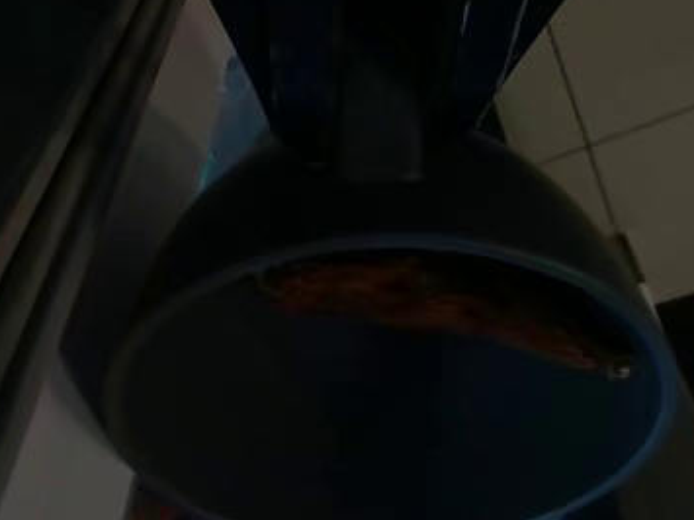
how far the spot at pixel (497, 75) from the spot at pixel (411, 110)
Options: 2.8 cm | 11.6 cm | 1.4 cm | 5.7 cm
1.4 cm
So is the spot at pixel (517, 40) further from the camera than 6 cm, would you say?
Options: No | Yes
Yes
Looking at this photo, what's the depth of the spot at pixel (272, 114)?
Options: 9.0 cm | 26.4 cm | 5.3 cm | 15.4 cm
9.0 cm
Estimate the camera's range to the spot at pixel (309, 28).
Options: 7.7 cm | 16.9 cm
7.7 cm
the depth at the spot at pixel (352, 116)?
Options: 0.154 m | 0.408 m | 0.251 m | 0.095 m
0.095 m
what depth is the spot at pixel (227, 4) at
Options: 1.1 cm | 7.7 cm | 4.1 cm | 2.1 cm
7.7 cm
